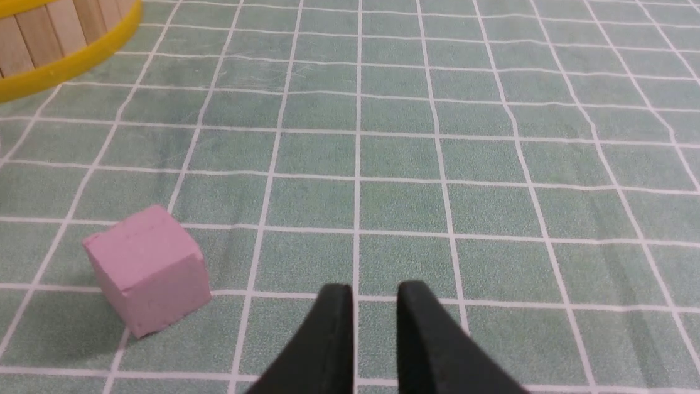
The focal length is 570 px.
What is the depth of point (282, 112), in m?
0.359
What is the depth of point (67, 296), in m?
0.254
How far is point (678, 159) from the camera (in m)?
0.339
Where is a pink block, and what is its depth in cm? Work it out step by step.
Position in the image: (148, 269)
Endpoints: (125, 218), (176, 321)
Apparent size = √((176 − 125)² + (321 − 218)²) = 115 px
Physical size ≈ 4.8 cm
Depth = focal length × physical size / apparent size = 570 × 4.8 / 115 = 23.8 cm
